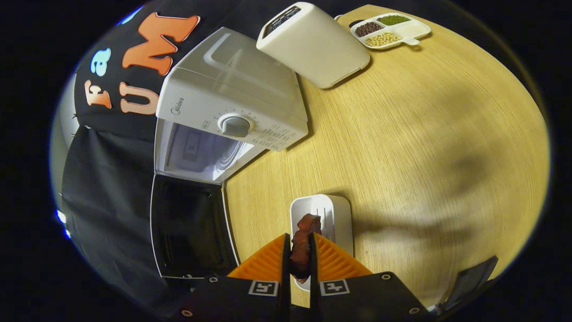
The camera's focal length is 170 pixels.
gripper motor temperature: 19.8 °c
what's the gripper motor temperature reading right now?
the gripper motor is at 19.8 °c.
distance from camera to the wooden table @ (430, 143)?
14.7 cm.
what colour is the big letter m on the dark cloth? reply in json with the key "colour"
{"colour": "orange"}
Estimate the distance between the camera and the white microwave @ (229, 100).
18.6 cm.
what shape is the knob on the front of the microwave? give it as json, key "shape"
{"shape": "round"}
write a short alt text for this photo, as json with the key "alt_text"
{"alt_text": "fisheye view of a gripper over a white dish on a wooden table, with an open microwave nearby"}
